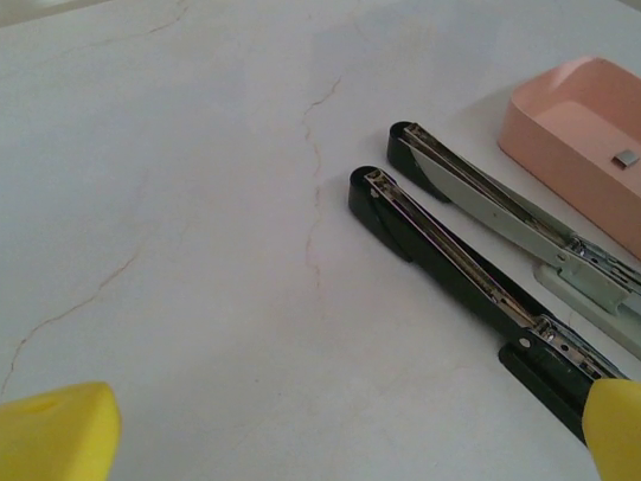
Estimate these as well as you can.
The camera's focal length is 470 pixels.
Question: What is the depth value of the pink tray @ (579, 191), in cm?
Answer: 32 cm

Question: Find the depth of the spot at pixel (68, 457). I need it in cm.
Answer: 8 cm

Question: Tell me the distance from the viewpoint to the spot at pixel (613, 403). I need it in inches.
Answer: 3 in

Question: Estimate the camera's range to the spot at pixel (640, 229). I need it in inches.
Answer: 11 in

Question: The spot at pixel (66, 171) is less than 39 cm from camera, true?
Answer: yes

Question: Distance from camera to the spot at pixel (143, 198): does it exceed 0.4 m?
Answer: no

